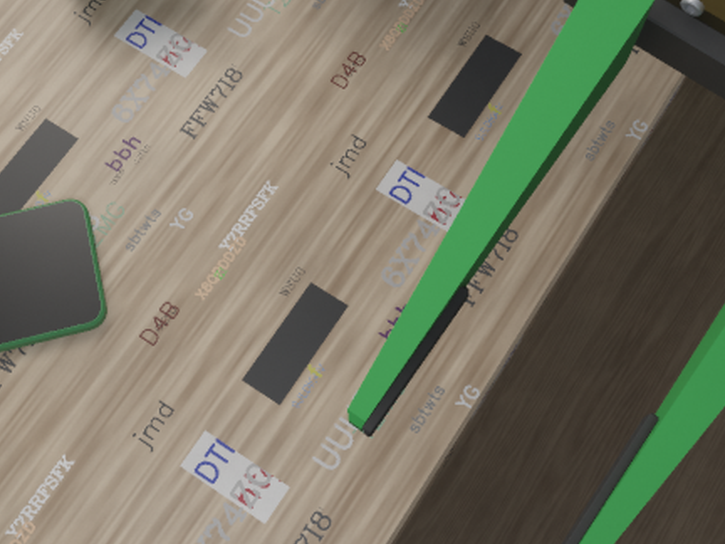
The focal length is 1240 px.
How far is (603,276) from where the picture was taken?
4.745 feet

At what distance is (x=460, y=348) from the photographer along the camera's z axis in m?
0.64

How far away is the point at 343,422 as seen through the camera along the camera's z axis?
2.058 ft

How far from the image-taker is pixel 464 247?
0.25 metres

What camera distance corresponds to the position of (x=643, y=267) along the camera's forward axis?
1.45m

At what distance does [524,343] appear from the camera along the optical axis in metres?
1.42

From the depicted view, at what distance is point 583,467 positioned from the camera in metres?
1.37

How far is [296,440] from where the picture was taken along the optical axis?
624 mm

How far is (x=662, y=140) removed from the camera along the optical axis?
1508 mm
